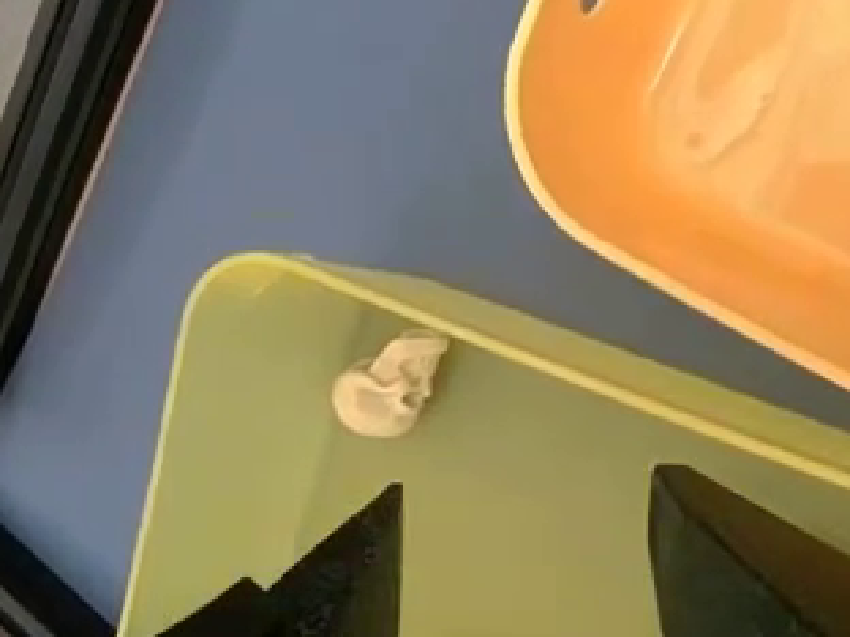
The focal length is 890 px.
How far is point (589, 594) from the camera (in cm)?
22.5
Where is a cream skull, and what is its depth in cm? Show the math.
Location: (390, 382)
Opposite edges: (343, 423), (442, 355)
Size in the image = √((442 − 343)² + (423 − 355)²) = 120 px
Real size ≈ 3.1 cm
Depth = focal length × real size / size in the image = 890 × 3.1 / 120 = 23.0 cm
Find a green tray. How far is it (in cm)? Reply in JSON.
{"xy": [505, 496], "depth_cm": 23.0}
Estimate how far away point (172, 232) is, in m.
0.26
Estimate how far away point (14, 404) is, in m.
0.30
